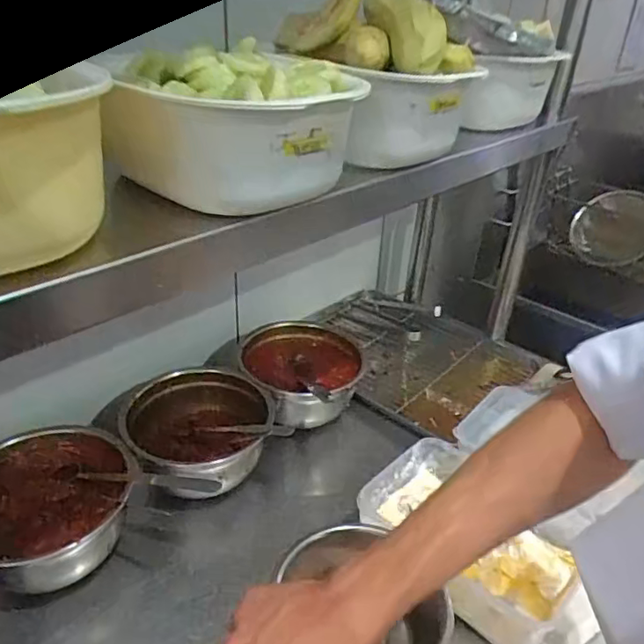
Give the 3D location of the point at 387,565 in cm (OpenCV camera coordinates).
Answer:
(4.6, 17.1, 40.1)

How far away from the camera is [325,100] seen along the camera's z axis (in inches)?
16.19

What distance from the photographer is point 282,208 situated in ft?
1.54

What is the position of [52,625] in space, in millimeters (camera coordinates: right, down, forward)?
(-278, 312, 588)

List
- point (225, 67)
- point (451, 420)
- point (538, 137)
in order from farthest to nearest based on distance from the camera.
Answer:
point (451, 420)
point (538, 137)
point (225, 67)

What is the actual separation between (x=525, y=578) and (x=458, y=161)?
1.578ft

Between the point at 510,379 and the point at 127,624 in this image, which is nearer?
the point at 127,624

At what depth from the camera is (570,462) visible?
0.40m

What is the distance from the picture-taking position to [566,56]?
77.0cm

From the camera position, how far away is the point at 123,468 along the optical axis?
2.179 feet

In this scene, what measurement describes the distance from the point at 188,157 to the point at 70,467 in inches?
16.91

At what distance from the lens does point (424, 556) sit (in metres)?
0.40

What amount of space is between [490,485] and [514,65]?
510mm

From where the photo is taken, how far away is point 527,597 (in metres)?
0.63

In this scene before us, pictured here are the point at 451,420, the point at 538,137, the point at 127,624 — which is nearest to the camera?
the point at 127,624

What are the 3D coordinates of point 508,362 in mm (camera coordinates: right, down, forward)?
(343, 74, 1053)

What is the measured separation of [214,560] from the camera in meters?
0.67

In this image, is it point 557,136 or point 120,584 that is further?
point 557,136

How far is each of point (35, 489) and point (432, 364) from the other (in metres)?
0.67

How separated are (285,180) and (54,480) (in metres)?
0.45

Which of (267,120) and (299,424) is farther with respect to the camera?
(299,424)

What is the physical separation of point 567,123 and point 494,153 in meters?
0.24

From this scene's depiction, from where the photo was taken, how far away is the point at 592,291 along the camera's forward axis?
53.75 inches
